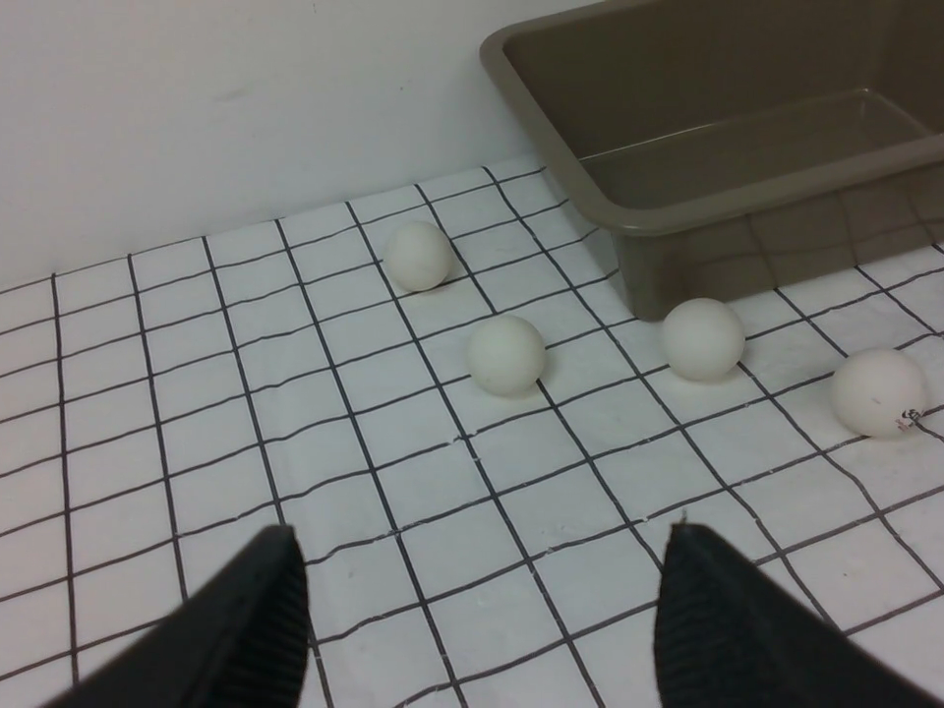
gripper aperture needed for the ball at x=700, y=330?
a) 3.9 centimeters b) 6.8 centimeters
a
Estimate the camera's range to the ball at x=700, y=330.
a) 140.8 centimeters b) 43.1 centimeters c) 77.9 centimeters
b
